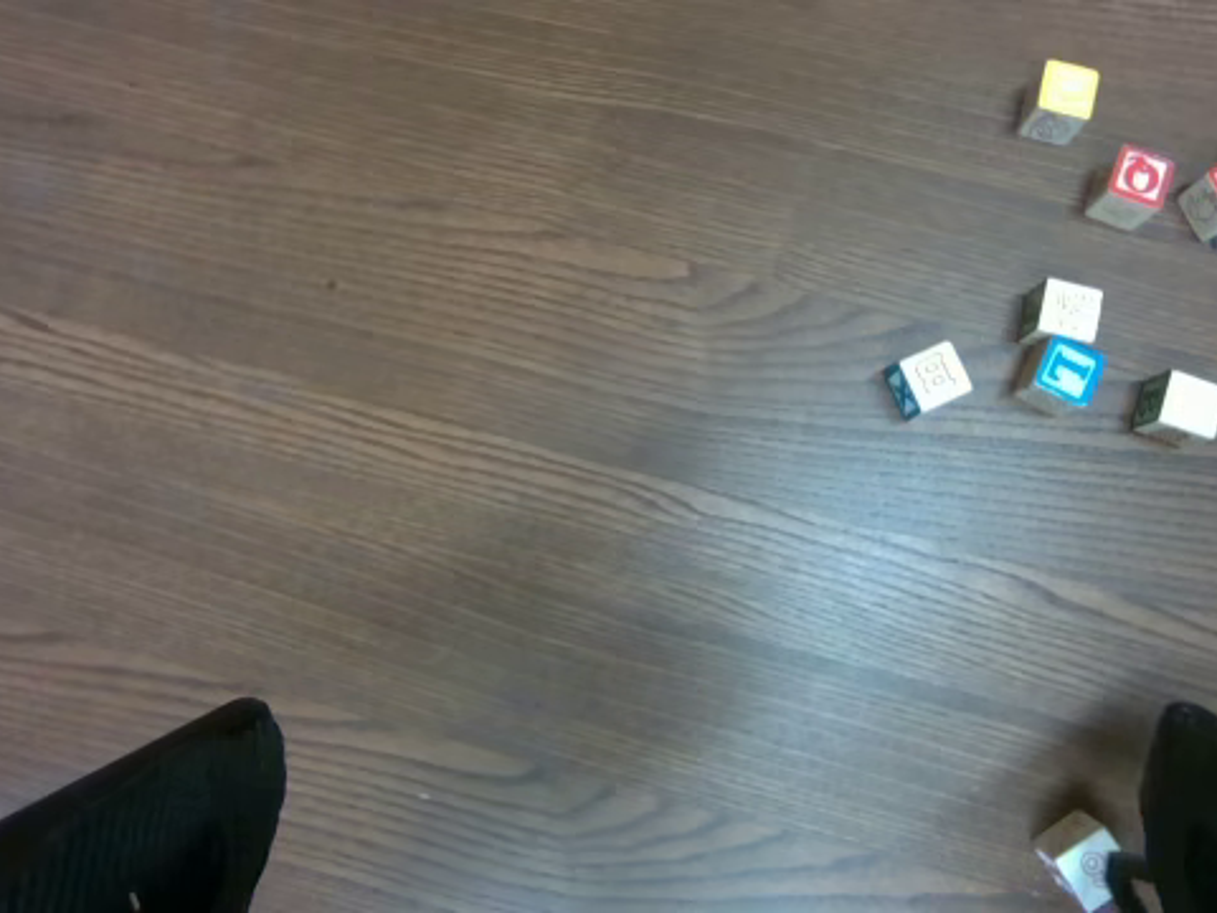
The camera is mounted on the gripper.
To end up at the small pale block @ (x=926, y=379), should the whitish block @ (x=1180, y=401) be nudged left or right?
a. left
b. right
a.
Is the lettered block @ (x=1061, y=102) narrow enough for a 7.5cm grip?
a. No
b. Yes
b.
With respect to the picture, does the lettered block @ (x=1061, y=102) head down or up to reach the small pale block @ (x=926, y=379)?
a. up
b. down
b.
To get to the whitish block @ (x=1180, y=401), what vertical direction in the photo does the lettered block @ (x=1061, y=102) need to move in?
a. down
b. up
a.
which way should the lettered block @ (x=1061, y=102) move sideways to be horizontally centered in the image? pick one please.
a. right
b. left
b.
